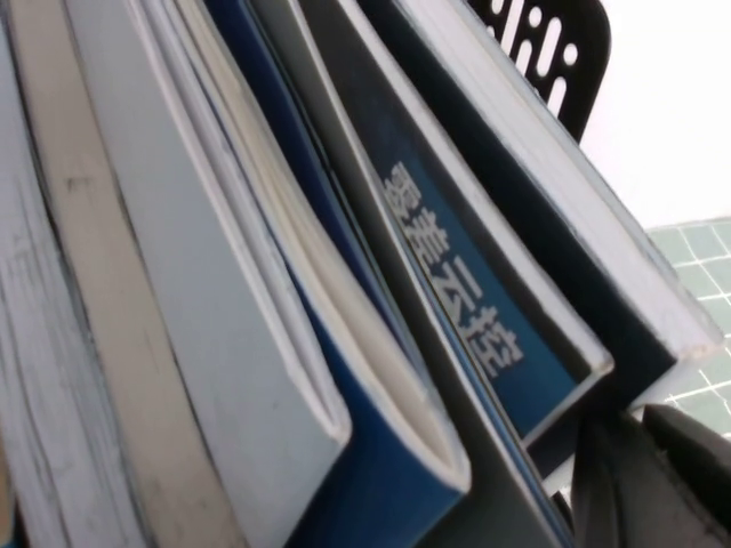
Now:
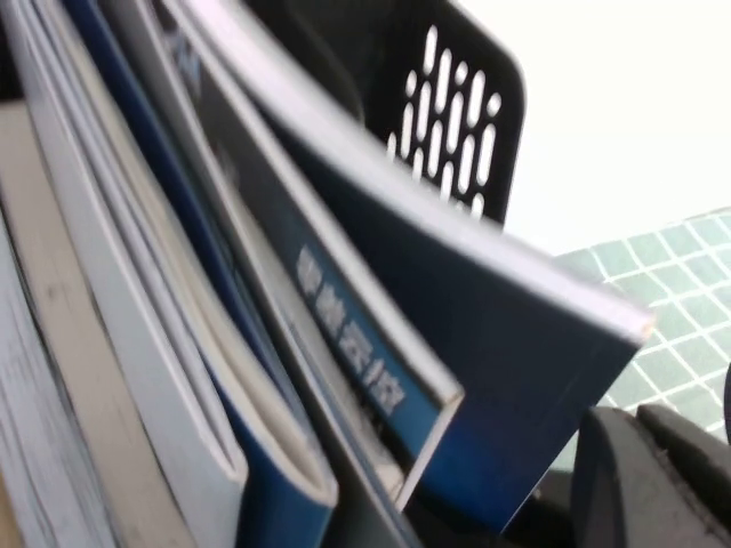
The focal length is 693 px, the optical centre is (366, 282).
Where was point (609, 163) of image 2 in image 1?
[648, 150]
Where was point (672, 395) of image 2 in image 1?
[682, 399]
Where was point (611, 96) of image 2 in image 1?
[665, 77]
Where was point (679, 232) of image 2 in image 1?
[702, 233]
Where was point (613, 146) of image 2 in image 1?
[656, 132]
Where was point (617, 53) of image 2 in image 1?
[680, 30]
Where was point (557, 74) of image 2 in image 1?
[617, 44]
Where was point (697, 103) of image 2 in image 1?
out of view
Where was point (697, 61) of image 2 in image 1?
out of view
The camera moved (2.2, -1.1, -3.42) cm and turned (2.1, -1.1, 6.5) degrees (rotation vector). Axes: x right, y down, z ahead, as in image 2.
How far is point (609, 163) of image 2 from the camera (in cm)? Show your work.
In image 1: (648, 150)
Lens distortion: small
Corrected for the turn = (648, 150) rotated by (-2.1, 1.1, -6.5) degrees = (646, 143)
Disparity in x = 646 - 609 = 37 px
Pixels from centre = 646 - 366 = 280 px
Depth = (focal length × move right - pixels from centre × move ahead) / disparity = (693 × 2.2 - 280 × (-3.42)) / 37 = (1524.6 - (-957.6)) / 37 = 2482.2 / 37 = 67.1 cm
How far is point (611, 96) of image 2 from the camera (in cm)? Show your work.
In image 1: (665, 77)
Lens distortion: small
Corrected for the turn = (665, 77) rotated by (-2.1, 1.1, -6.5) degrees = (654, 70)
Disparity in x = 654 - 611 = 43 px
Pixels from centre = 654 - 366 = 288 px
Depth = (focal length × move right - pixels from centre × move ahead) / disparity = (693 × 2.2 - 288 × (-3.42)) / 43 = (1524.6 - (-984.96)) / 43 = 2509.56 / 43 = 58.4 cm
